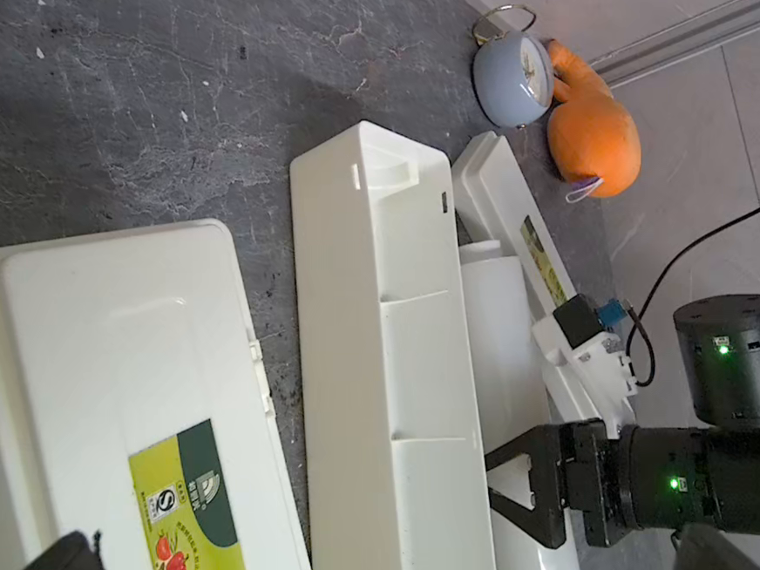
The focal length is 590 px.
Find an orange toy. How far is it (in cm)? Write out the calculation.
Position in the image: (589, 129)
Edges: (548, 135), (617, 101)
Apparent size = √((617 − 548)² + (135 − 101)²) = 77 px
Actual size ≈ 8.5 cm
Depth = focal length × actual size / apparent size = 590 × 8.5 / 77 = 65.1 cm
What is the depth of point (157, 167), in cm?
29.8
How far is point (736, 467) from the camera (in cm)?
33.0
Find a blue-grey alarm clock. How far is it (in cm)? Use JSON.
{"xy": [513, 64], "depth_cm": 56.5}
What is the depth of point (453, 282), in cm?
35.2
